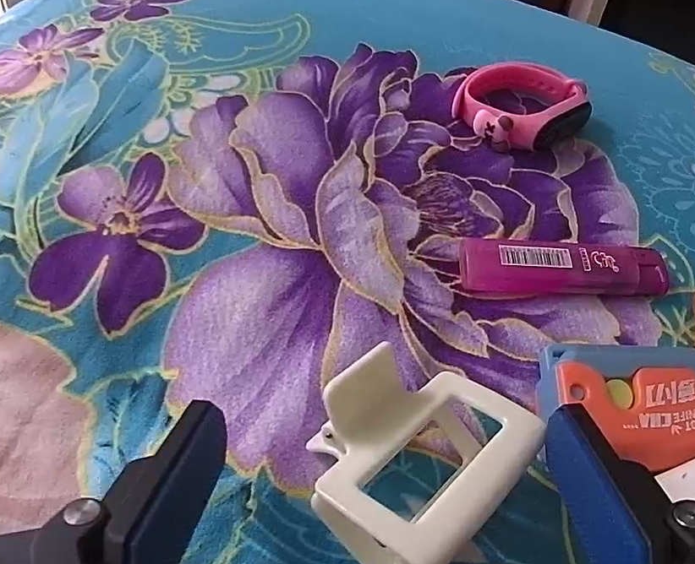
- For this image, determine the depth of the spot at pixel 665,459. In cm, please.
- About 12.1 centimetres
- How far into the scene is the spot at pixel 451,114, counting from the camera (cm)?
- About 22.7 centimetres
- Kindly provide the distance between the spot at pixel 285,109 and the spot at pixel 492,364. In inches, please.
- About 5.5 inches
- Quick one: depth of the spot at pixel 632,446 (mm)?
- About 123 millimetres
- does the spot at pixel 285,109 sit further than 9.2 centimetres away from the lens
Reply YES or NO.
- YES
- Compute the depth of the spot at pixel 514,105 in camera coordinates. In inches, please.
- About 9.2 inches
